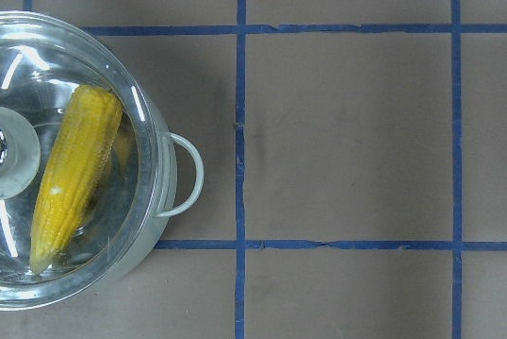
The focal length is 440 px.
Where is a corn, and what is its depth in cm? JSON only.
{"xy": [80, 153], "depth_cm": 39.6}
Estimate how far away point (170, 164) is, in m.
0.380
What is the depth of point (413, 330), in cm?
47.7
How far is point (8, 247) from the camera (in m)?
0.428
